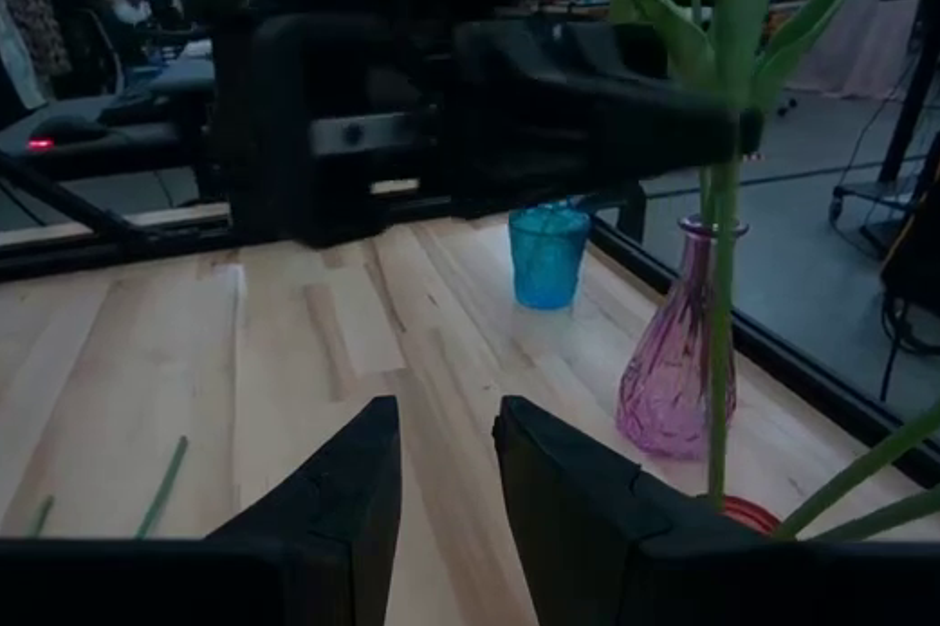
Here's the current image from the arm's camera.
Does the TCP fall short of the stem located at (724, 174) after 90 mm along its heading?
No

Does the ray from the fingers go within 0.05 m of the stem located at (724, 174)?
No

